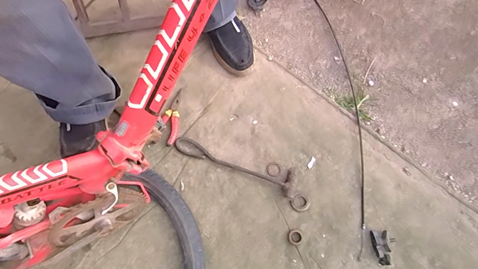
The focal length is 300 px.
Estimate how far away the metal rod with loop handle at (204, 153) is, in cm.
68.6
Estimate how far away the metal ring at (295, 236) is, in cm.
64.9
